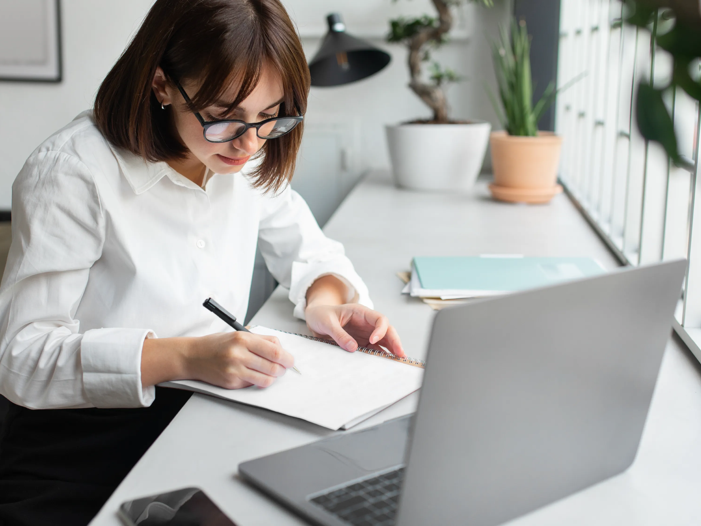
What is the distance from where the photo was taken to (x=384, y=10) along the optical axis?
2873 mm

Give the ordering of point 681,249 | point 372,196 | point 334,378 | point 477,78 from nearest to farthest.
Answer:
point 334,378
point 681,249
point 372,196
point 477,78

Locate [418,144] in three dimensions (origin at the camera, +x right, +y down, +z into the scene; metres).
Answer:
(0.23, -0.39, 2.42)

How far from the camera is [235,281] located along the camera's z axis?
123cm

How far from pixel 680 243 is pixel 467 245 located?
1.58 feet

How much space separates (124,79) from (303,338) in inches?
18.0

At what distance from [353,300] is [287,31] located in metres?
0.46

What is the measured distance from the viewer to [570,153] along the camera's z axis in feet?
8.97

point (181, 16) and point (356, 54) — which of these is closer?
point (181, 16)

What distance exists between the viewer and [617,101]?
1.90 meters

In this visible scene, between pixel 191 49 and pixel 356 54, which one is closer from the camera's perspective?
pixel 191 49

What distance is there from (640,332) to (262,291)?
2356 mm

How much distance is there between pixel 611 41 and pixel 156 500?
1821 mm

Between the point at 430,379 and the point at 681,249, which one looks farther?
the point at 681,249

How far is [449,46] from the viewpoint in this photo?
2.89 metres

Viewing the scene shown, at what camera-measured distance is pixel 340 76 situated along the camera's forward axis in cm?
255

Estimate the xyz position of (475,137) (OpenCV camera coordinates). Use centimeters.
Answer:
(41, -41, 241)

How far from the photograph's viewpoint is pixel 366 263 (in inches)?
62.7

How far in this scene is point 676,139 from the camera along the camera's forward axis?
0.27 meters

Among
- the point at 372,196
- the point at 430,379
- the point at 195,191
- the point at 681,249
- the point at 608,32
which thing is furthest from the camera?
the point at 372,196

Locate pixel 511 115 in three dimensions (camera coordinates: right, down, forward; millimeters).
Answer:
(495, -452, 2247)

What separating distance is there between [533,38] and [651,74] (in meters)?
2.60

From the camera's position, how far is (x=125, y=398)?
3.08 ft
